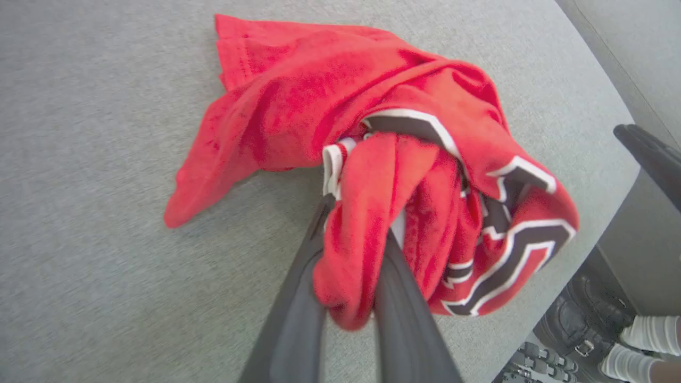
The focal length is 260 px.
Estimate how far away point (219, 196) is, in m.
0.161
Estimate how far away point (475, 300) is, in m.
0.112
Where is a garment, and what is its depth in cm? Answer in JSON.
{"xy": [319, 107], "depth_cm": 12.7}
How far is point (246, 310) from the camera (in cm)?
15.4
